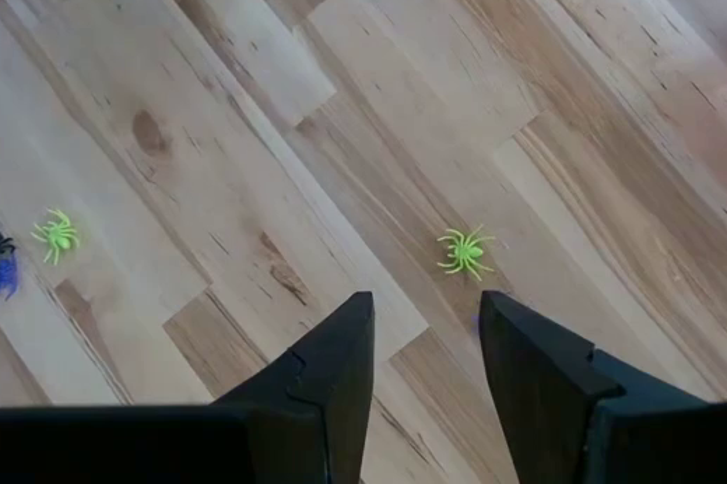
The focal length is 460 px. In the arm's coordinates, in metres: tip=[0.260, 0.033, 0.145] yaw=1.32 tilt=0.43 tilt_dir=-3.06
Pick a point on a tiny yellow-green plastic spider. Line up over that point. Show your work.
Tiny yellow-green plastic spider: at (56, 234)
Spot straight below the gripper: (447, 277)
Gap right in the image ≈ -0.249 m
Gap up in the image ≈ 0.025 m
Image right, in the arm's axes = (cos(yaw), sin(yaw)) = (cos(1.32), sin(1.32)) = (0.248, 0.969)
Image up, in the arm's axes = (-sin(yaw), cos(yaw)) = (-0.969, 0.248)
Move = gap right × image right + gap up × image up = -0.249 × (0.248, 0.969) + 0.025 × (-0.969, 0.248) = (-0.086, -0.235) m
Target = tip + move = (0.260, 0.033) + (-0.086, -0.235) = (0.174, -0.202) m
Length of the move = √((-0.086)² + (-0.235)²) = 0.250 m
Already lined up (within 0.02 m)? 0.250 ≥ 0.02, so no
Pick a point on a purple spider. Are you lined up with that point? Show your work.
Purple spider: at (4, 274)
Spot straight below the gripper: (447, 277)
Gap right in the image ≈ -0.285 m
Gap up in the image ≈ -0.002 m
Image right, in the arm's axes = (cos(yaw), sin(yaw)) = (cos(1.32), sin(1.32)) = (0.248, 0.969)
Image up, in the arm's axes = (-sin(yaw), cos(yaw)) = (-0.969, 0.248)
Move = gap right × image right + gap up × image up = -0.285 × (0.248, 0.969) + (-0.002) × (-0.969, 0.248) = (-0.069, -0.277) m
Target = tip + move = (0.260, 0.033) + (-0.069, -0.277) = (0.191, -0.244) m
Length of the move = √((-0.069)² + (-0.277)²) = 0.285 m
Lined up (within 0.02 m)? 0.285 ≥ 0.02, so no
